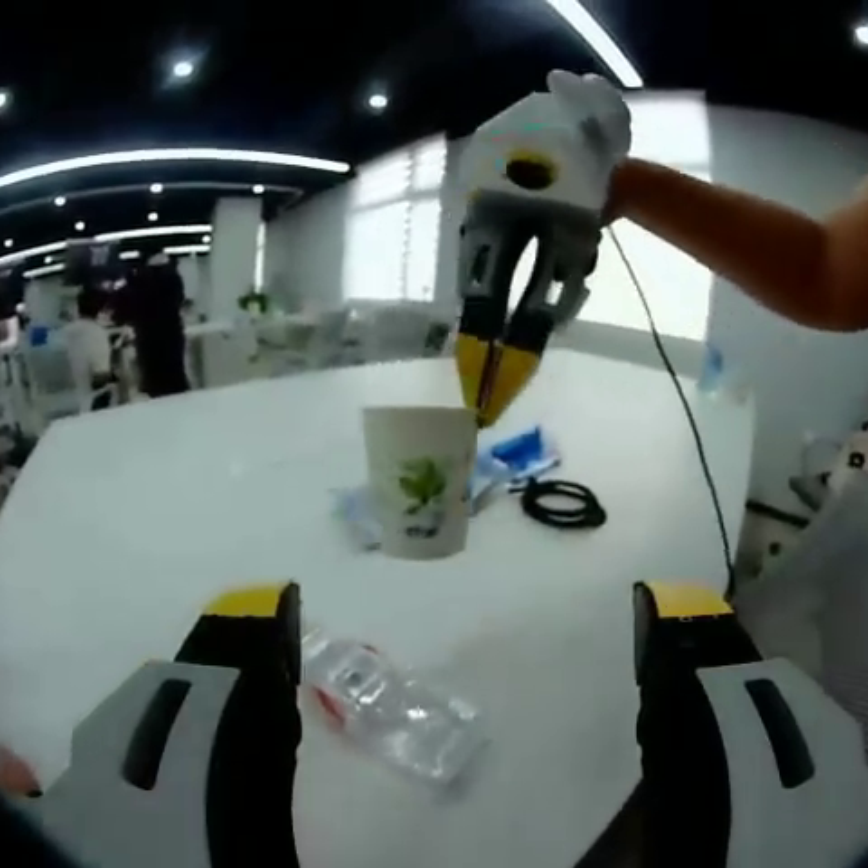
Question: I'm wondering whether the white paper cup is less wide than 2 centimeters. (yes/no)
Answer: no

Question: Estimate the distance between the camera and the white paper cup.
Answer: 18.5 centimeters, roughly.

